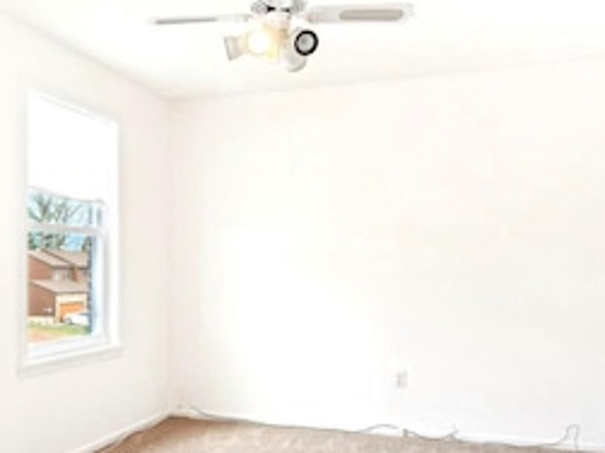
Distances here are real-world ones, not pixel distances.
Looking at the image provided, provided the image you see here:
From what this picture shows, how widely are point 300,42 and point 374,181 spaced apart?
8.54ft

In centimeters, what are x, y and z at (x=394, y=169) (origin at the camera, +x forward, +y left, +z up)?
(581, -61, 40)

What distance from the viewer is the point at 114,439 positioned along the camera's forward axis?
16.8 ft

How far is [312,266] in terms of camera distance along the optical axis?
19.5 ft

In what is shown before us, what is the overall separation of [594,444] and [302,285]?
211cm

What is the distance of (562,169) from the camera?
5.51 meters

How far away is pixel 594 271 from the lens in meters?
5.45

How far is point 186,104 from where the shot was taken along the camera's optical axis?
20.3ft

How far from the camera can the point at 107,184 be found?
5.32m

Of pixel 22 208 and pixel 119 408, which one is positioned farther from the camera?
pixel 119 408

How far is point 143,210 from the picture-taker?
576cm

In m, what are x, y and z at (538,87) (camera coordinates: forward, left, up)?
(5.55, -1.50, 0.91)

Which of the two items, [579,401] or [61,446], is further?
[579,401]

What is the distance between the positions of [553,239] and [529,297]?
1.33ft

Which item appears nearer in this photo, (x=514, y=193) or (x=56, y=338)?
(x=56, y=338)

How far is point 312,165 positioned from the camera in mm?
5958

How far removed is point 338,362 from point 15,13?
3.29 m

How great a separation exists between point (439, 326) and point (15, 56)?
331cm

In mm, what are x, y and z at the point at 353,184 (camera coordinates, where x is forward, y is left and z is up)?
(5877, -334, 303)

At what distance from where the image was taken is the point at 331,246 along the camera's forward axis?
590 cm

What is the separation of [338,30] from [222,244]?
7.11 ft
